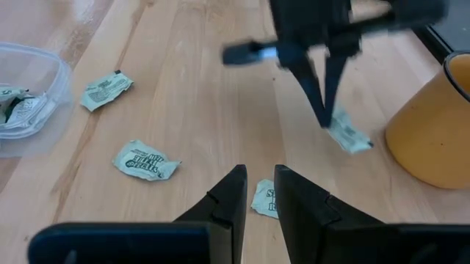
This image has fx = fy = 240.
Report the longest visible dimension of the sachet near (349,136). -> About 4.1 cm.
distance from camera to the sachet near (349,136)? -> About 22.1 cm.
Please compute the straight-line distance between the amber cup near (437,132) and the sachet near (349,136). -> About 7.4 cm.
